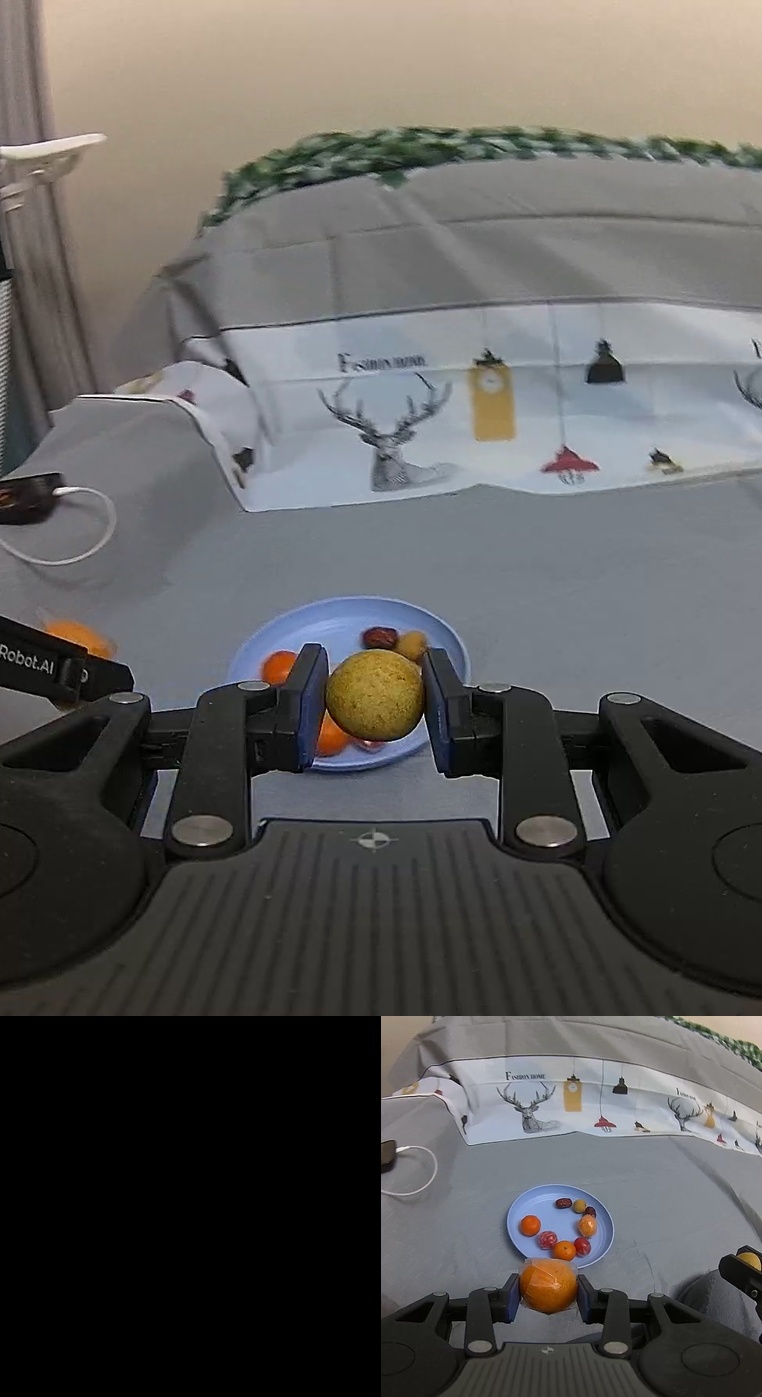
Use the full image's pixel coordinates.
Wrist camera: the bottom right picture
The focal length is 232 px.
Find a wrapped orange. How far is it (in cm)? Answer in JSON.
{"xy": [547, 1285], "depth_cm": 12.1}
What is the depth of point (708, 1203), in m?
0.525
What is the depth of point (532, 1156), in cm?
58.1
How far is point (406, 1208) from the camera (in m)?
0.296
